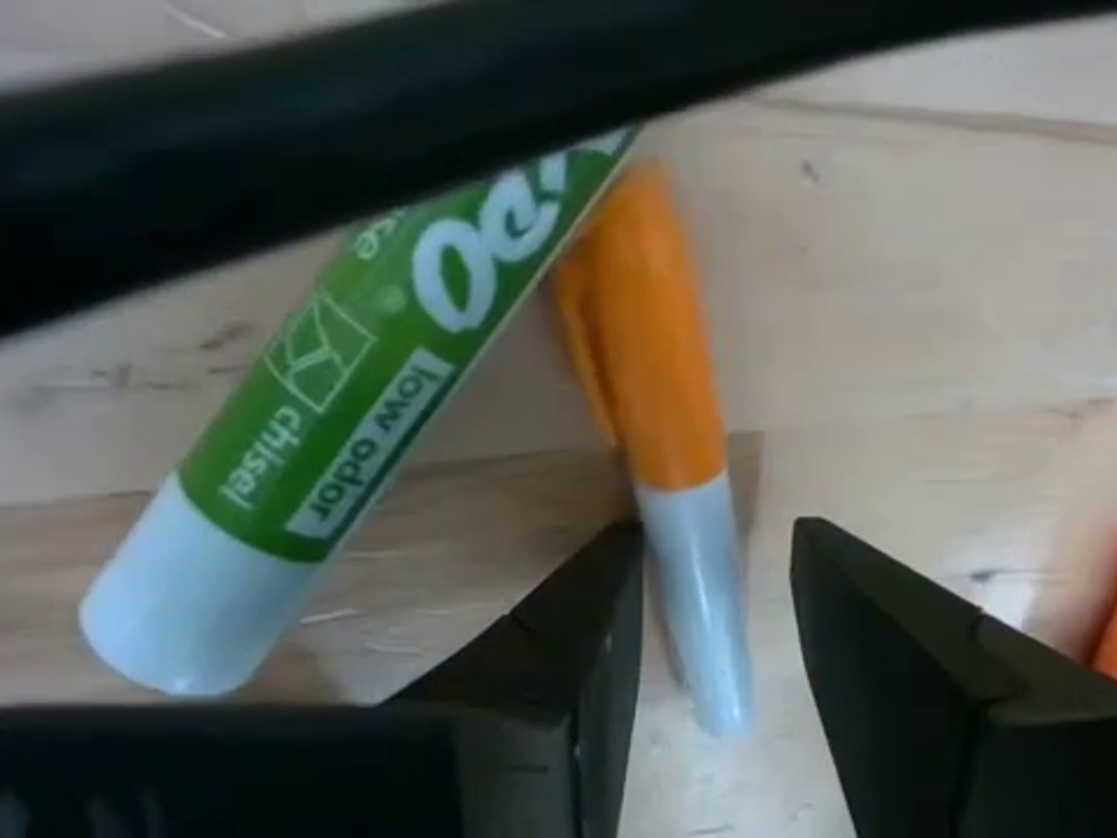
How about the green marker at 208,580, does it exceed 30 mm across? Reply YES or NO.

NO.

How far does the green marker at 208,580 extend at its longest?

60 mm.

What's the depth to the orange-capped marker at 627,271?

88 mm.

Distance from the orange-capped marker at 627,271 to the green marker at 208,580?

54 mm.

